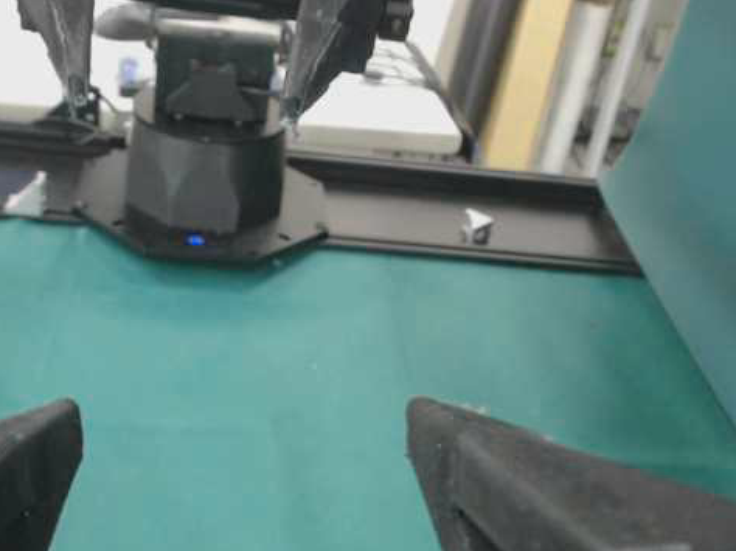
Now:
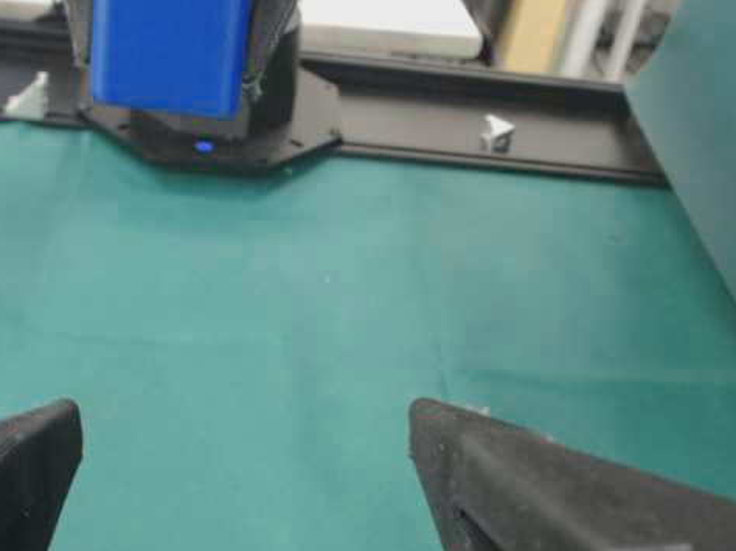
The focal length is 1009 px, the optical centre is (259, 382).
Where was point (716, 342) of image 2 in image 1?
[693, 423]
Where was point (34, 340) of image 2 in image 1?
hidden
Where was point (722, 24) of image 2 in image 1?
[686, 122]
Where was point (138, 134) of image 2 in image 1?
[133, 229]
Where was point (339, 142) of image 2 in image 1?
[325, 235]
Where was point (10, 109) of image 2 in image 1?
[9, 206]
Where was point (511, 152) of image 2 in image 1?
[490, 244]
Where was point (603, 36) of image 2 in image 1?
[581, 132]
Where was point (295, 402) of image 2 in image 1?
[284, 485]
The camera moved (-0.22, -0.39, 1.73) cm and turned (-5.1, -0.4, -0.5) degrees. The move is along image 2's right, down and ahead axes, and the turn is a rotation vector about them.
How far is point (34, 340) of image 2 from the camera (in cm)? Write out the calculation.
Match in image 1: hidden, so can't triangulate
Depth by eye ≈ 55.0 cm
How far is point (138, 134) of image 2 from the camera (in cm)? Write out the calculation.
Match in image 1: (133, 229)
Lens distortion: small
With the camera's turn undone = (133, 229) rotated by (5.1, 0.4, 0.5) degrees = (140, 135)
Disparity in x = 140 - 138 = 2 px, too small to triangulate
Depth by eye ≈ 69.3 cm
